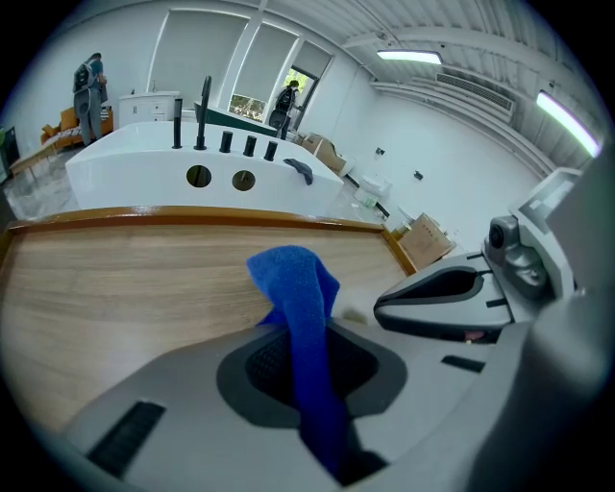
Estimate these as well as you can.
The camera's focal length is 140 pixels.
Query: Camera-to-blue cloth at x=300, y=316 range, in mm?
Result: 84 mm
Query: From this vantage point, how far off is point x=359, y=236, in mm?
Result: 230 mm
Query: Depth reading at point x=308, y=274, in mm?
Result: 99 mm
